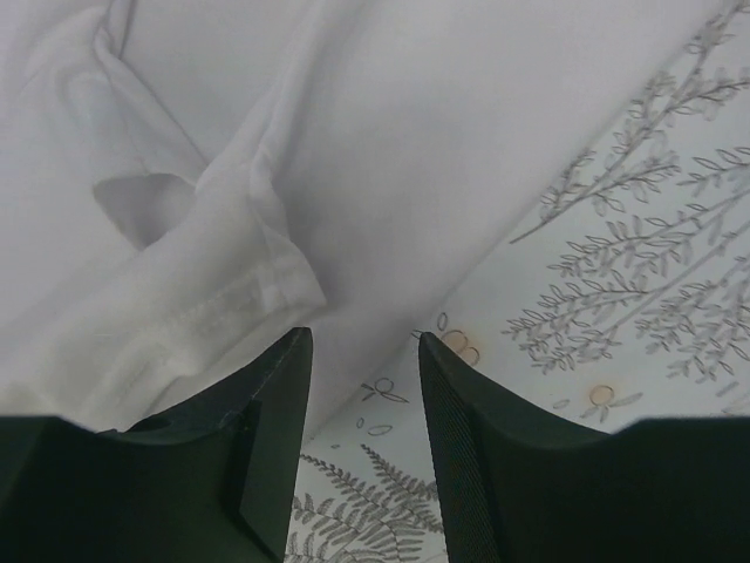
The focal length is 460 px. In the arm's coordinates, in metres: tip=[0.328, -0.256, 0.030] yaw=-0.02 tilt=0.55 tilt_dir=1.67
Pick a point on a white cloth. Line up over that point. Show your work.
White cloth: pixel (415, 122)
Spot straight below the gripper: (365, 321)
Offset right in the image ≈ 0.016 m
Offset up in the image ≈ 0.066 m
Image right, in the arm's axes = (cos(yaw), sin(yaw)) = (cos(-0.02), sin(-0.02)) = (1.000, -0.020)
Image up, in the arm's axes = (-sin(yaw), cos(yaw)) = (0.020, 1.000)
Move = offset right × image right + offset up × image up = 0.016 × (1.000, -0.020) + 0.066 × (0.020, 1.000) = (0.017, 0.066) m
New position = tip + move = (0.328, -0.256) + (0.017, 0.066) = (0.345, -0.190) m
Length of the move = √(0.017² + 0.066²) = 0.068 m
Lined up before moving (within 0.02 m)? 0.068 ≥ 0.02, so no
